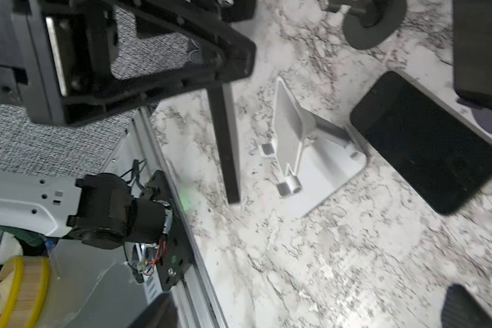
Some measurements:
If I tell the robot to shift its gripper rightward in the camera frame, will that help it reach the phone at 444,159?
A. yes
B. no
A
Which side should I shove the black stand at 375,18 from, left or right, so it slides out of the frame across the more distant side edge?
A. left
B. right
B
